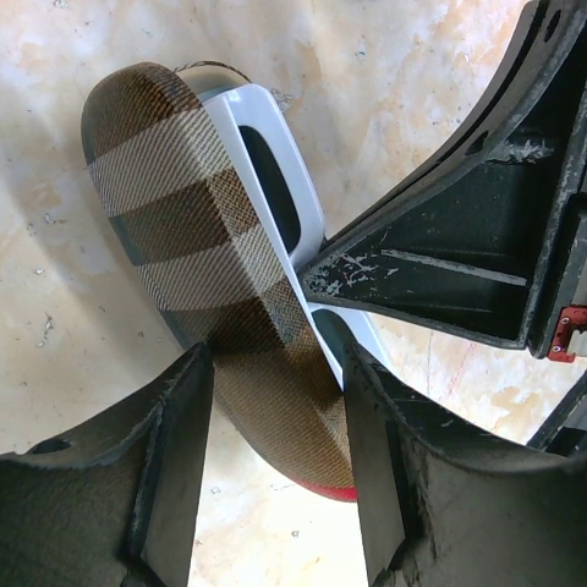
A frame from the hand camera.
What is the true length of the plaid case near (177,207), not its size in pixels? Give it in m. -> approx. 0.134 m
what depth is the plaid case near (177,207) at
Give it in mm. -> approx. 125 mm
